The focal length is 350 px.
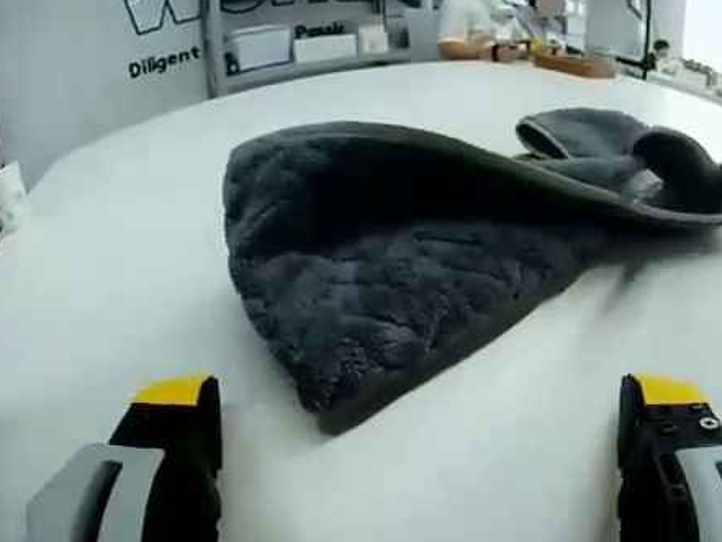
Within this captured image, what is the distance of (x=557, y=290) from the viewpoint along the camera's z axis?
164 mm

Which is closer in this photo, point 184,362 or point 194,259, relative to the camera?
point 184,362

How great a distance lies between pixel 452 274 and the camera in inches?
5.56

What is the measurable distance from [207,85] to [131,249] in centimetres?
248.1

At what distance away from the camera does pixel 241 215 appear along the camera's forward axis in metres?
0.14

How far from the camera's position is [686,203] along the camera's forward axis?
176mm

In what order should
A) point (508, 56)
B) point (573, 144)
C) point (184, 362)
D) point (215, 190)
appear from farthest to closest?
point (508, 56), point (215, 190), point (573, 144), point (184, 362)

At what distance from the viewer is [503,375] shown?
13.2 centimetres

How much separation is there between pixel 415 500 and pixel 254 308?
88mm

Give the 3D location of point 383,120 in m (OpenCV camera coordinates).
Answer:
(0.027, -0.202, 0.438)

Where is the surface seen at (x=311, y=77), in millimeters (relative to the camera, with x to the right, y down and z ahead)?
(-160, -545, 885)

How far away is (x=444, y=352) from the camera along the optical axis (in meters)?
0.14

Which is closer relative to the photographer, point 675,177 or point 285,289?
point 285,289

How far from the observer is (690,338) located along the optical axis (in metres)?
0.12

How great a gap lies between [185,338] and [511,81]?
2.957 ft

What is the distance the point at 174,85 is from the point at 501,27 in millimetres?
2163

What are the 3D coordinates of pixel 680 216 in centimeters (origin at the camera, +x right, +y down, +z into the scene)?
(21.0, -2.9, 15.6)

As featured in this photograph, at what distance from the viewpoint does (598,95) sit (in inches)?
24.62

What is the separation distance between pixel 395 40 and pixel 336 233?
3.00 m

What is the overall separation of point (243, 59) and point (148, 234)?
211.6 cm

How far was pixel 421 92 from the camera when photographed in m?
0.59

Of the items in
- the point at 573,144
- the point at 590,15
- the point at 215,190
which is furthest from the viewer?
the point at 590,15

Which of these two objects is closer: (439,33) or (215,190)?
(215,190)
